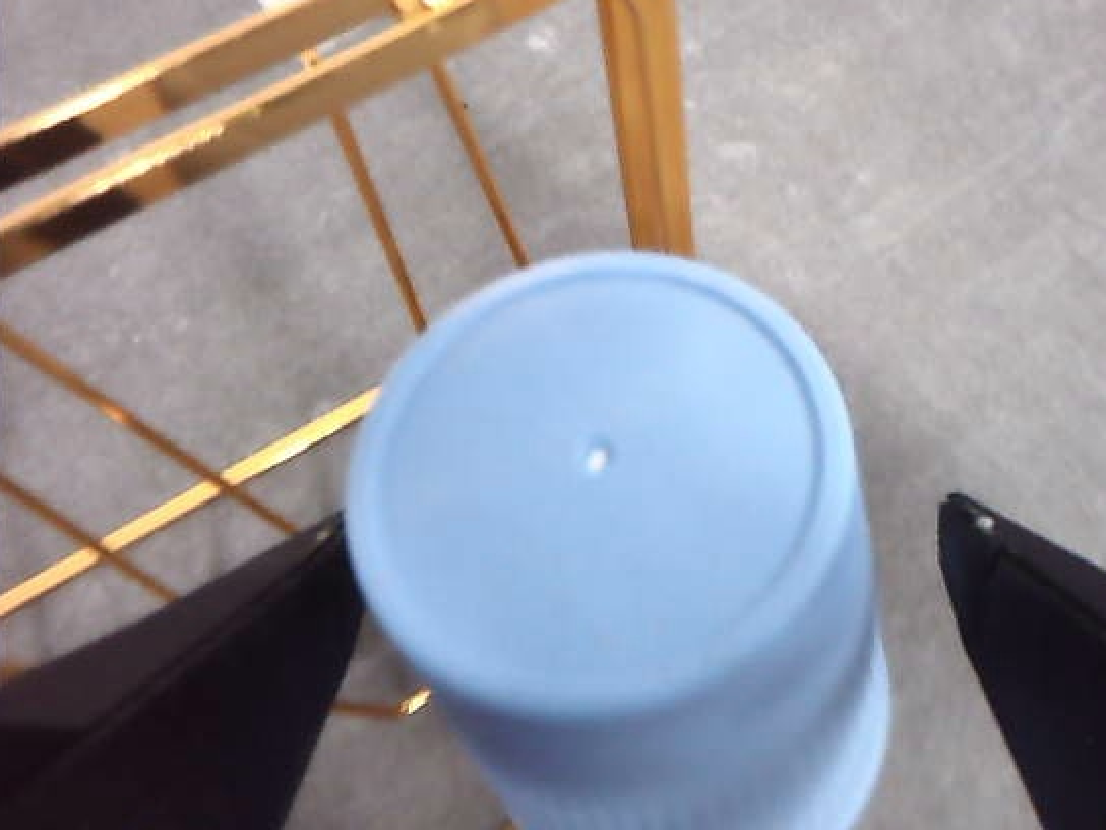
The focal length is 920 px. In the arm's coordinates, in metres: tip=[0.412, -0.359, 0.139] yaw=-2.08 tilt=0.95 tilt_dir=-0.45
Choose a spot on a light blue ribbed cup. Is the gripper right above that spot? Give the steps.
Light blue ribbed cup: at (608, 525)
Where the gripper would land: (657, 529)
Offset right in the image ~ -0.002 m
Offset up in the image ~ -0.014 m
Image right, in the arm's axes = (cos(yaw), sin(yaw)) = (cos(-2.08), sin(-2.08)) = (-0.487, -0.873)
Image up, in the arm's axes = (-sin(yaw), cos(yaw)) = (0.873, -0.487)
Move = offset right * image right + offset up * image up = -0.002 * (-0.487, -0.873) + (-0.014) * (0.873, -0.487) = (-0.011, 0.009) m
Goal = tip + move = (0.412, -0.359) + (-0.011, 0.009) = (0.401, -0.350) m
Distance to move = sqrt((-0.011)**2 + 0.009**2) = 0.014 m
Lined up (within 0.02 m)? 0.014 < 0.02, so yes
